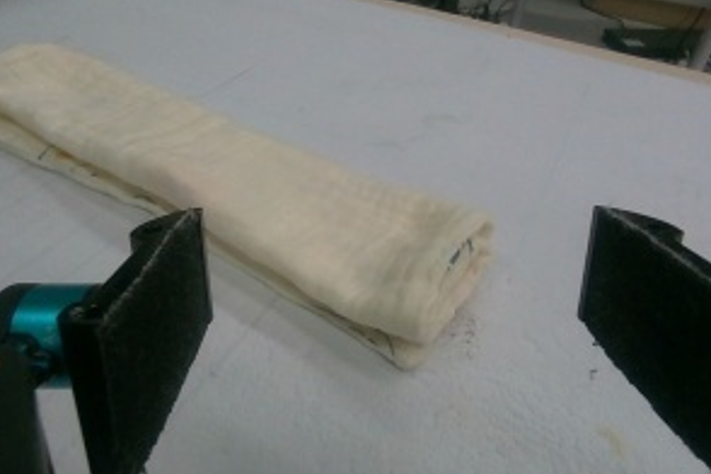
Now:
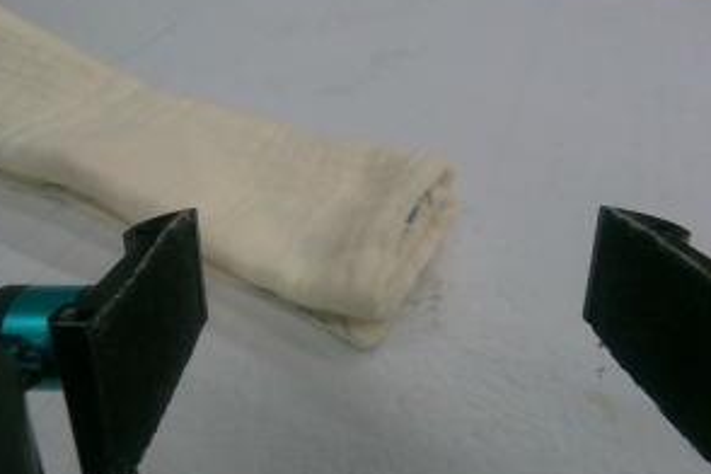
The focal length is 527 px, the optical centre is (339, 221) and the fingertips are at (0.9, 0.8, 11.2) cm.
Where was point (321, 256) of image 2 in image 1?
[373, 282]
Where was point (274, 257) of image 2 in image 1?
[332, 279]
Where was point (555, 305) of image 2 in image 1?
[573, 351]
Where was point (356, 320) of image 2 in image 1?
[400, 341]
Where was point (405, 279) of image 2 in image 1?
[444, 311]
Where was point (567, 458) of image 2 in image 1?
out of view
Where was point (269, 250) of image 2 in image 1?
[328, 272]
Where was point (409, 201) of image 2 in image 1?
[453, 245]
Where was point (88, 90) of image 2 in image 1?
[185, 119]
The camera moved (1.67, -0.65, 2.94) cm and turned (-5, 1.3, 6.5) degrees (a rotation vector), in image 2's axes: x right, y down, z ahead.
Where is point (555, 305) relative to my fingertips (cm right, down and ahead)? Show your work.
Match in image 1: (573, 351)
Lens distortion: small
Corrected for the turn = (573, 351) rotated by (5, -1.3, -6.5) degrees = (566, 276)
Parallax in y = 276 - 305 = -29 px
Pixels from centre = 276 - 221 = 55 px
Depth = (focal length · move down - pixels from centre · move ahead) / parallax = (527 · (-0.65) - 55 · 2.94) / (-29) = (-342.55 - 161.7) / (-29) = -504.25 / (-29) = 17.4 cm
Right of the camera = (x - centre x) · depth / focal length = (555 - 339) · 17.4 / 527 = 7.1 cm
Down from the camera = (y - centre y) · depth / focal length = (305 - 221) · 17.4 / 527 = 2.8 cm
From the fingertips = (right, down, depth) - fingertips = (7.1, 2.8, 17.4) - (0.9, 0.8, 11.2) = (6.2, 2.0, 6.2) cm
Between the fingers? no
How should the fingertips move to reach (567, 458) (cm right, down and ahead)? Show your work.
Match in image 1: out of view, so can't triangulate
Depth by eye ≈ 13.9 cm
Right of the camera = (x - centre x) · depth / focal length = (567 - 339) · 13.9 / 527 = 6.0 cm
Down from the camera = (y - centre y) · depth / focal length = (458 - 221) · 13.9 / 527 = 6.3 cm
From the fingertips = (right, down, depth) - fingertips = (6.0, 6.3, 13.9) - (0.9, 0.8, 11.2) = (5.1, 5.5, 2.7) cm
Between the fingers? no
